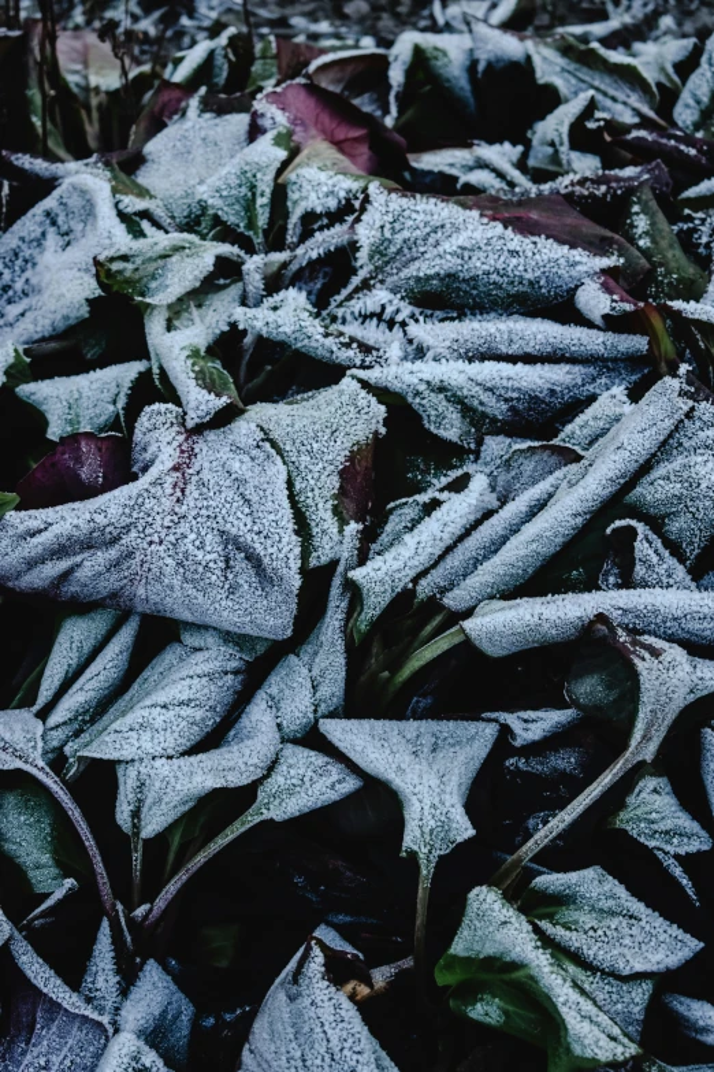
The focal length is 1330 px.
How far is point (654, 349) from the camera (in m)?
0.511
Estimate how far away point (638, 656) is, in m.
0.429
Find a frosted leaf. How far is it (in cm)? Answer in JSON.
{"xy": [494, 392], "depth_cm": 51.0}
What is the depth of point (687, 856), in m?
0.449
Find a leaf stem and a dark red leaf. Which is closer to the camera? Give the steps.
Leaf stem: at (560, 823), depth: about 43.8 cm
Dark red leaf: at (77, 471), depth: about 49.1 cm
Depths: 43.8 < 49.1
Answer: leaf stem
